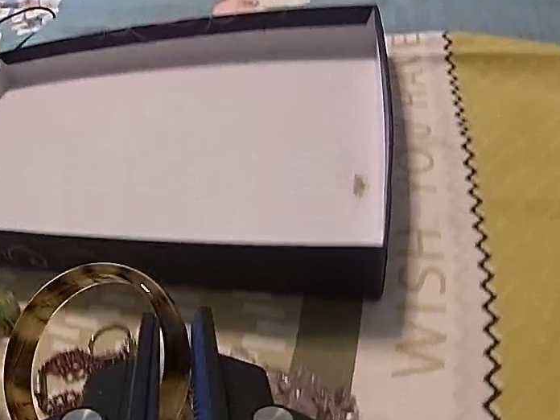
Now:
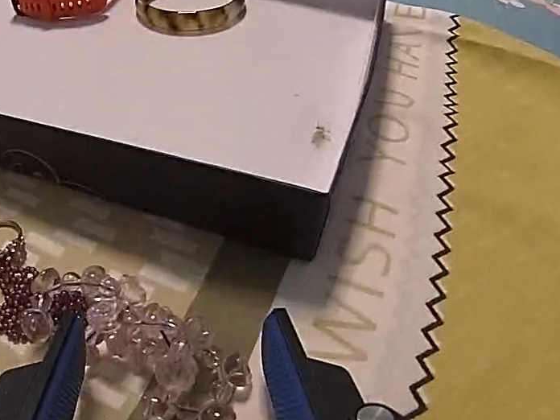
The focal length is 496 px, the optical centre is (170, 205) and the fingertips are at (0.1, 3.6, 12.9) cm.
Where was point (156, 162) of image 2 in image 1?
[232, 251]
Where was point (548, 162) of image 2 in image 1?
[559, 146]
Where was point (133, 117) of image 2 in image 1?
[196, 209]
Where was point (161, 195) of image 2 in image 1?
[243, 275]
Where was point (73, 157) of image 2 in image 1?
[157, 260]
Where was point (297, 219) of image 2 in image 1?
[361, 268]
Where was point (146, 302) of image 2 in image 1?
[257, 365]
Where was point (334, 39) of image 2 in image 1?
[346, 85]
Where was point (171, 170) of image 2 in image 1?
[247, 255]
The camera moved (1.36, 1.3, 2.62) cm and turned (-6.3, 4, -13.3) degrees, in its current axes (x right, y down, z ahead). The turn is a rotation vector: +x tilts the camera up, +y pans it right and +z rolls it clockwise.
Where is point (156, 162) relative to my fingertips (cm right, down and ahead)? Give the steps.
Same point in image 1: (232, 251)
Lens distortion: small
Corrected for the turn = (232, 251) rotated by (6.3, -4, 13.3) degrees = (191, 206)
Disparity in y = 206 - 162 = 44 px
Pixels from centre = 206 - 205 = 1 px
Depth = (focal length * move down - pixels from centre * move ahead) / disparity = (496 * 1.3 - 1 * 2.62) / 44 = (644.8 - 2.62) / 44 = 642.18 / 44 = 14.6 cm
Right of the camera = (x - centre x) * depth / focal length = (156 - 170) * 14.6 / 496 = -0.4 cm
Down from the camera = (y - centre y) * depth / focal length = (162 - 205) * 14.6 / 496 = -1.3 cm
From the fingertips = (right, down, depth) - fingertips = (-0.4, -1.3, 14.6) - (0.1, 3.6, 12.9) = (-0.5, -4.9, 1.7) cm
Between the fingers? no
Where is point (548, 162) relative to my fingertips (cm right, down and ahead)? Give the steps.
Same point in image 1: (559, 146)
Lens distortion: too large to triangulate
Depth by eye ~ 17.1 cm
Right of the camera ~ 16.6 cm
Down from the camera ~ -1.9 cm
From the fingertips = (right, down, depth) - fingertips = (16.6, -1.9, 17.1) - (0.1, 3.6, 12.9) = (16.5, -5.5, 4.2) cm
Between the fingers? no
